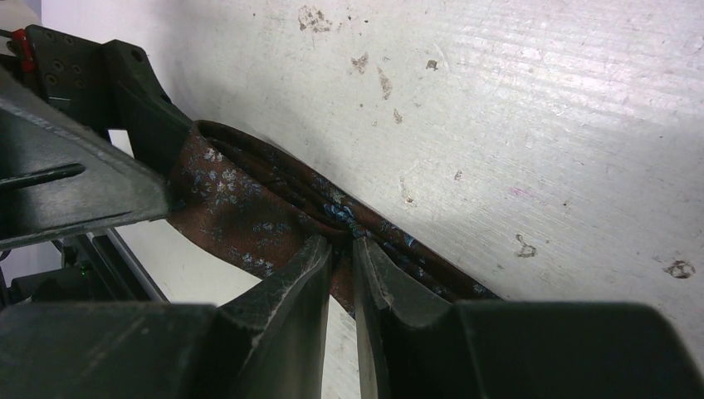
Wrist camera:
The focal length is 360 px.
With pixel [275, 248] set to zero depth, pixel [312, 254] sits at -1.4 inches.
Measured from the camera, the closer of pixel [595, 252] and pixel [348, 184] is pixel [595, 252].
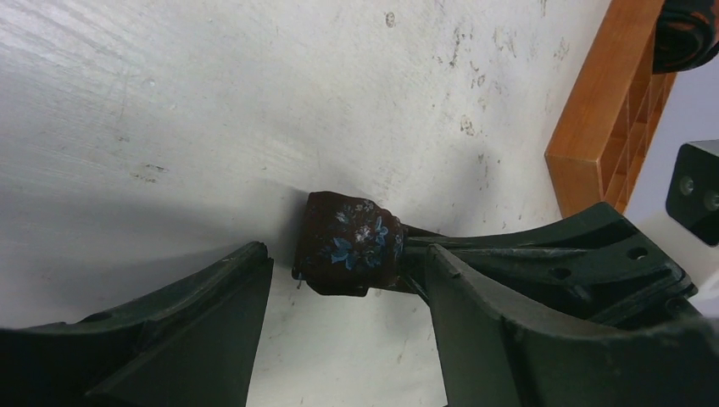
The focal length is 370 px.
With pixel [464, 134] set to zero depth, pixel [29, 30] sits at -6.2 inches.
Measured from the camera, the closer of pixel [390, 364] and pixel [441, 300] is pixel [441, 300].
